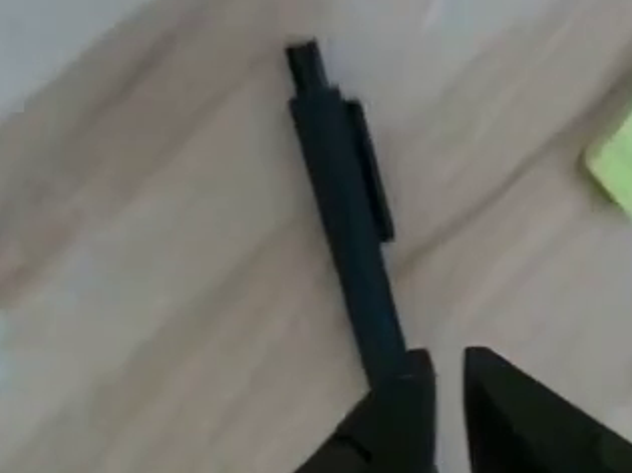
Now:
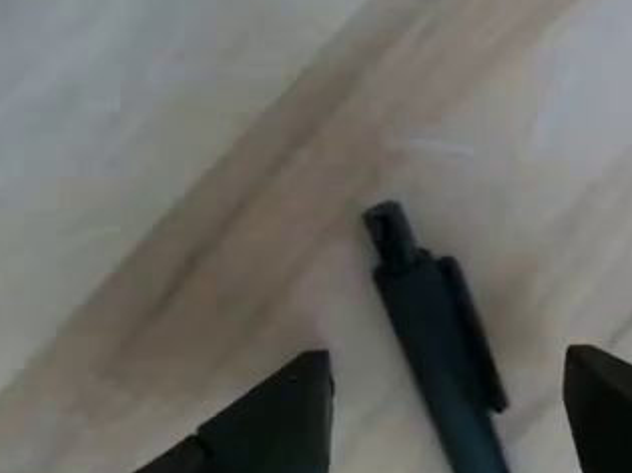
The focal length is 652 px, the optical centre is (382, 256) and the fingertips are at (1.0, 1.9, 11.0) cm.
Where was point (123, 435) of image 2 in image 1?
[60, 220]
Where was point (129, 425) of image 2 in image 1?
[66, 212]
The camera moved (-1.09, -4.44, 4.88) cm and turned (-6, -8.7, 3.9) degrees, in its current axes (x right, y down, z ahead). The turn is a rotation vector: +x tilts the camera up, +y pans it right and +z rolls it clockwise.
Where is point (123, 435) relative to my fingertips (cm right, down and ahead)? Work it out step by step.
In image 1: (60, 220)
Lens distortion: small
With the camera's turn undone = (60, 220) rotated by (6, 8.7, -3.9) degrees = (169, 173)
Disparity in y = 173 − 435 = -262 px
Pixels from centre = 173 − 256 = -83 px
Depth = (focal length × move down − pixels from centre × move ahead) ÷ disparity = (652 × (-4.44) − (-83) × 4.88) ÷ (-262) = (-2894.88 − (-405.04)) ÷ (-262) = -2489.84 ÷ (-262) = 9.5 cm
Right of the camera = (x − centre x) × depth ÷ focal length = (123 − 382) × 9.5 ÷ 652 = -3.8 cm
Down from the camera = (y − centre y) × depth ÷ focal length = (435 − 256) × 9.5 ÷ 652 = 2.6 cm
From the fingertips = (right, down, depth) − fingertips = (-3.8, 2.6, 9.5) − (1.0, 1.9, 11.0) = (-4.8, 0.7, -1.5) cm
Is that point where the fingertips would close? maybe
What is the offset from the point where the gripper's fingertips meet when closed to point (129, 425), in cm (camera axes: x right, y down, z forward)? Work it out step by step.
In image 1: (66, 212)
Lens distortion: small
With the camera's turn undone = (66, 212) rotated by (6, 8.7, -3.9) degrees = (174, 165)
Disparity in y = 165 − 425 = -260 px
Pixels from centre = 165 − 256 = -91 px
Depth = (focal length × move down − pixels from centre × move ahead) ÷ disparity = (652 × (-4.44) − (-91) × 4.88) ÷ (-260) = (-2894.88 − (-444.08)) ÷ (-260) = -2450.8 ÷ (-260) = 9.4 cm
Right of the camera = (x − centre x) × depth ÷ focal length = (129 − 382) × 9.4 ÷ 652 = -3.6 cm
Down from the camera = (y − centre y) × depth ÷ focal length = (425 − 256) × 9.4 ÷ 652 = 2.4 cm
From the fingertips = (right, down, depth) − fingertips = (-3.6, 2.4, 9.4) − (1.0, 1.9, 11.0) = (-4.6, 0.5, -1.6) cm
Is that point where the fingertips would close? maybe
